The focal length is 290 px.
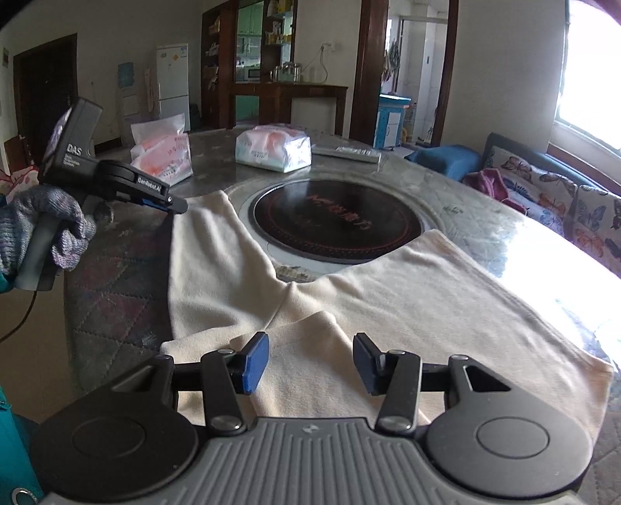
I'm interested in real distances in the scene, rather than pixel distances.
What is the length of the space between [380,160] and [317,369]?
0.533 m

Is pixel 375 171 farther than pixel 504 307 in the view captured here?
Yes

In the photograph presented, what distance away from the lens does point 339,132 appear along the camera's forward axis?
241.7cm

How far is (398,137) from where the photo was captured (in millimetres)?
3310

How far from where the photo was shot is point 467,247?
0.336 meters

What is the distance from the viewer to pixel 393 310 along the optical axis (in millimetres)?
233

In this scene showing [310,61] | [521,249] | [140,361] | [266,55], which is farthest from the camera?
[266,55]

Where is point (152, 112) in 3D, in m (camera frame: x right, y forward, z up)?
(-2.369, 3.382, 2.348)

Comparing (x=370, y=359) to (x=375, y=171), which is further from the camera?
(x=375, y=171)

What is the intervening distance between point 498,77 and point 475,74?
0.166 m

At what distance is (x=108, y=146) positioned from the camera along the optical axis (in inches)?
132.57

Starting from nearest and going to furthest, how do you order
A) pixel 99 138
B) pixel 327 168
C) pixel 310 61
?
1. pixel 327 168
2. pixel 310 61
3. pixel 99 138

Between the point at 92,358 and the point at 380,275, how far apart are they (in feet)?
0.872

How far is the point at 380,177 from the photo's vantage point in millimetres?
507

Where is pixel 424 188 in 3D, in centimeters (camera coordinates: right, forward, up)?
(21.1, 49.2, 14.9)

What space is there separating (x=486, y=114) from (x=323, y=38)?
5.373 feet

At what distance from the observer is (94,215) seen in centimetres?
23.3

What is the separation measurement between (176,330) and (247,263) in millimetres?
95

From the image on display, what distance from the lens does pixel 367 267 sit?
0.275m

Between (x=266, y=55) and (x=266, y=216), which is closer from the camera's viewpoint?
(x=266, y=216)

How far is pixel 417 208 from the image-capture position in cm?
41.8

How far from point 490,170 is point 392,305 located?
150.8 cm

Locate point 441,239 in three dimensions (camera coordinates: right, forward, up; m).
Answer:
(0.156, 0.318, 0.035)
